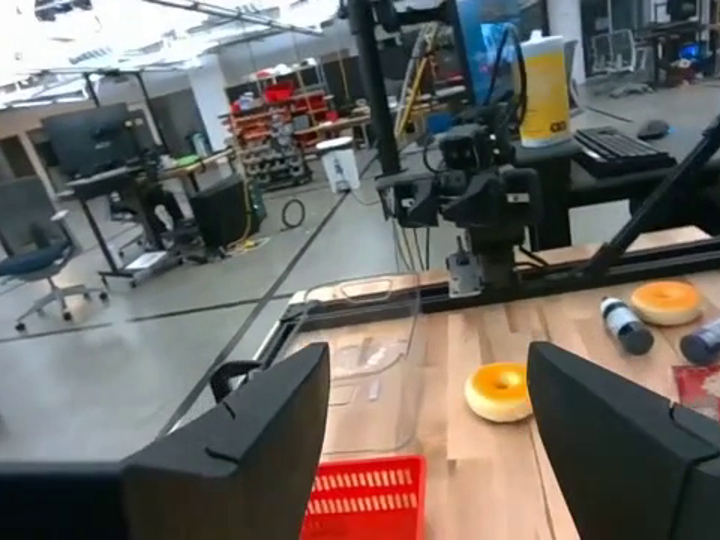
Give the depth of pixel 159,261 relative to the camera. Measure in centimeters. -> Depth: 452.2 cm.
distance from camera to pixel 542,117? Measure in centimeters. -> Approximately 101.4 cm.
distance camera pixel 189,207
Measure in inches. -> About 197.7 in.
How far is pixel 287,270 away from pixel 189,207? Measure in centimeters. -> That's roughly 177.0 cm.
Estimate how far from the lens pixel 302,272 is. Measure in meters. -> It's roughly 3.732 m from the lens.
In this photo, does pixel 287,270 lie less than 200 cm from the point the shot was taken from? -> no
